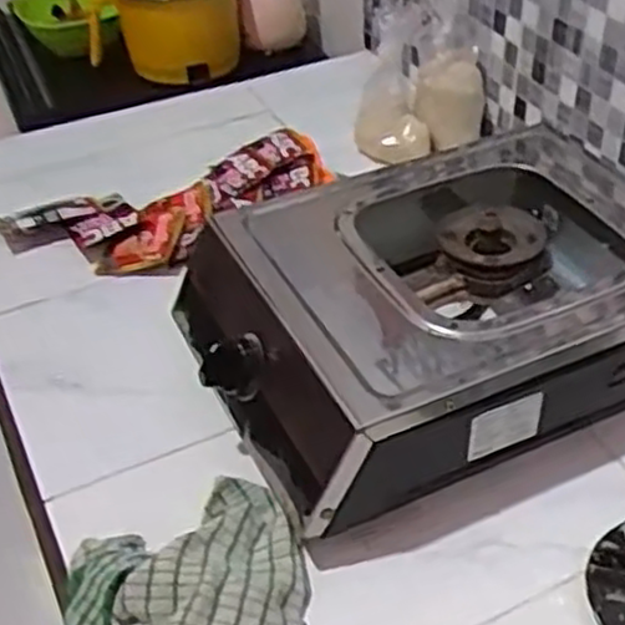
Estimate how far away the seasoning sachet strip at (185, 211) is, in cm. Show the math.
Endpoints: (12, 251), (320, 155)
Real size ≈ 33.6 cm
Size in pixels = √((320 − 12)² + (251 − 155)²) = 323 px
Focal length ≈ 890 px
Depth = focal length × real size / size in pixels = 890 × 33.6 / 323 = 92.6 cm
